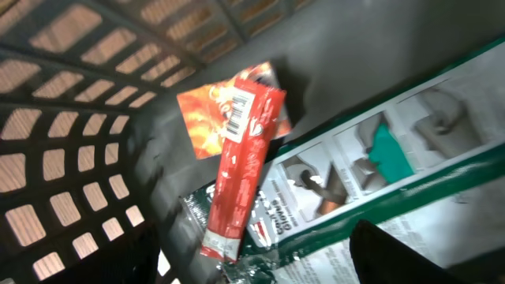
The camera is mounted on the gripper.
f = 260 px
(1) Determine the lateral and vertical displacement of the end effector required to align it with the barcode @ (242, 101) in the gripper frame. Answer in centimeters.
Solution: In the gripper's frame, pointing the fingers straight at the barcode @ (242, 101) calls for a shift of 0.7 cm left and 2.4 cm up.
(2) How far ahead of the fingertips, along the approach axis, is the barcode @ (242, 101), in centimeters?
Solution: The forward offset of the barcode @ (242, 101) from the gripper's fingertips along the approach axis is 8.8 cm.
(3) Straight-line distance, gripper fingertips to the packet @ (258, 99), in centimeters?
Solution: The Euclidean distance from the gripper fingertips to the packet @ (258, 99) is 8.8 cm.
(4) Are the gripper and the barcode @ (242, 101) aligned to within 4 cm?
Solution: Yes.
